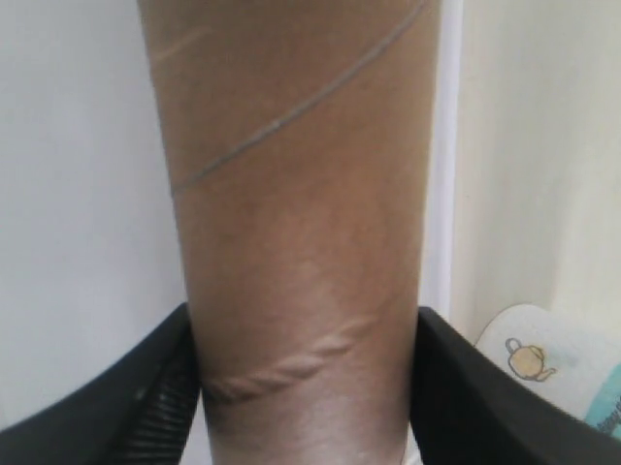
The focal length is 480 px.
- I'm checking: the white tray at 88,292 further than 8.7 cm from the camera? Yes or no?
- Yes
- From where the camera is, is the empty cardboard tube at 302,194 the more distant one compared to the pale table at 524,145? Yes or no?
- No
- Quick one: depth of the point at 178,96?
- 7.6 cm
